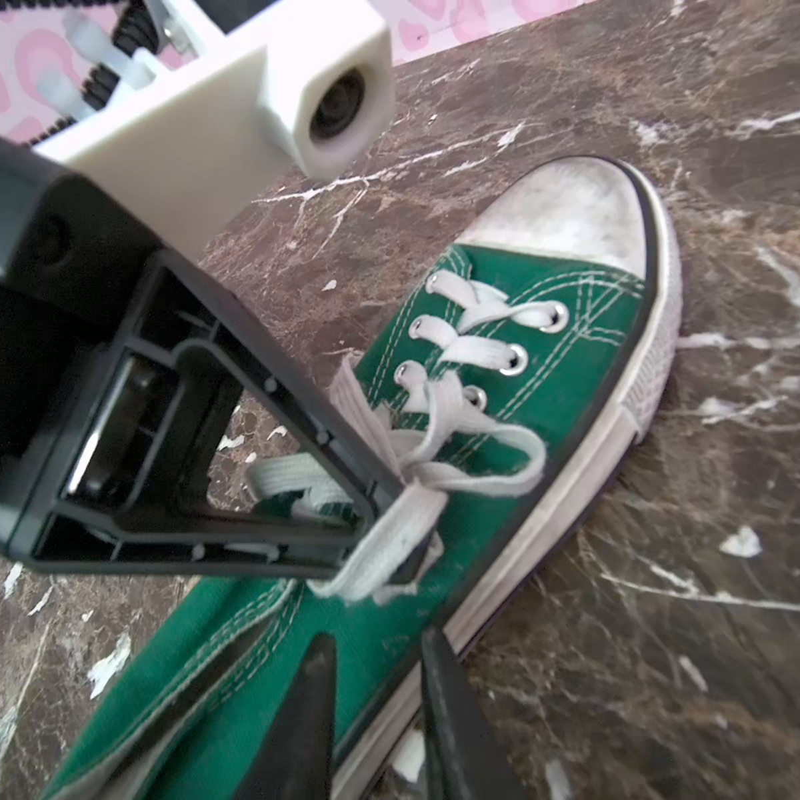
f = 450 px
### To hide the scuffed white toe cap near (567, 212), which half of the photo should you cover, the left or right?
right

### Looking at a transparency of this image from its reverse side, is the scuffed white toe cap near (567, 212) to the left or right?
left

